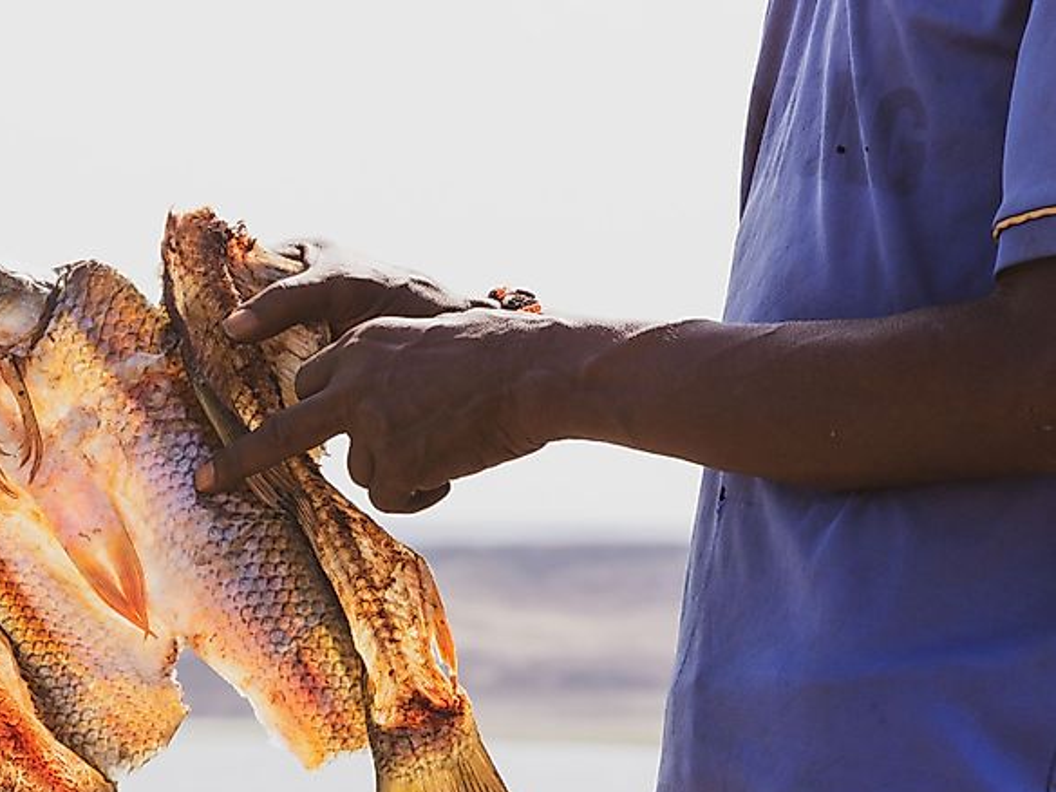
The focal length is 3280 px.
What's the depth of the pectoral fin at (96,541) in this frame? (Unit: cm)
158.3 centimeters

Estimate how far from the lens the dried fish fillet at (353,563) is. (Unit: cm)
156.2 centimeters

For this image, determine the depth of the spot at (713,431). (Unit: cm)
134.5 centimeters

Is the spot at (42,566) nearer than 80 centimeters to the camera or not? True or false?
False

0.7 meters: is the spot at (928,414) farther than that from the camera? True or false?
True

